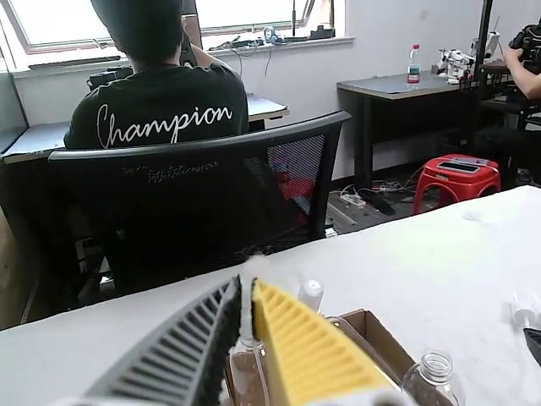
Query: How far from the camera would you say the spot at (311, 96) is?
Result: 2.39 meters from the camera.
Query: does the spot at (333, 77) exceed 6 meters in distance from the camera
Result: no
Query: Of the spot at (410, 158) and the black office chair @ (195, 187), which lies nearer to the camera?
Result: Looks like the black office chair @ (195, 187).
